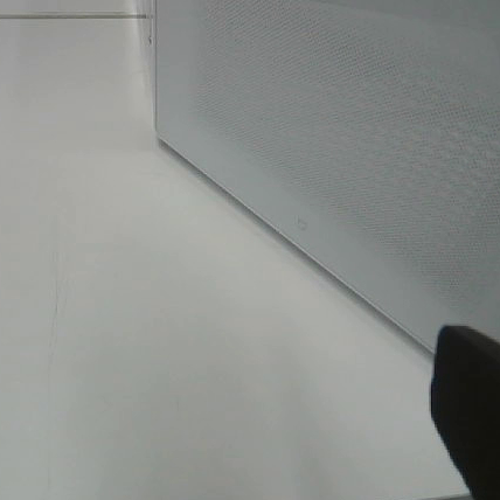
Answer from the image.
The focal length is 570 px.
Q1. how far do I still have to push forward to be even with the white microwave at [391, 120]
A1. Approx. 22.5 cm.

Q2. Please say if the white microwave is on the left or right of the tool.
A2. Right, as far as I can tell.

Q3. In the wrist camera, up or down from the end effector centerline, how far is the white microwave?
A3. 1.7 cm up relative to the gripper axis.

